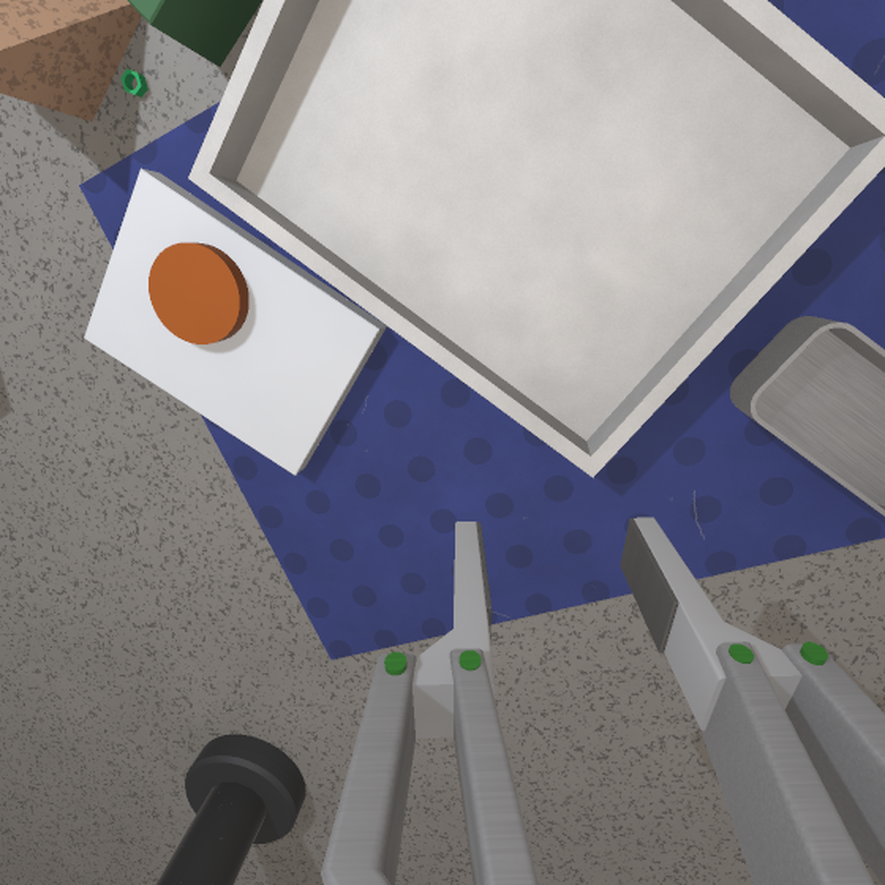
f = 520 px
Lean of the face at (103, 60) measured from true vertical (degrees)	0
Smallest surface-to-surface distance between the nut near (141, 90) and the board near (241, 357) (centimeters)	3.4
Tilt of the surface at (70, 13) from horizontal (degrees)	49
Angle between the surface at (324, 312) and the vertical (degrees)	90
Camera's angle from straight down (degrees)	21
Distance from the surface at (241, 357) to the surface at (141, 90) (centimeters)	13.4
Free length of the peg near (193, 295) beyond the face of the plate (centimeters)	0.9
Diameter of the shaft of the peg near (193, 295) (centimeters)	4.9
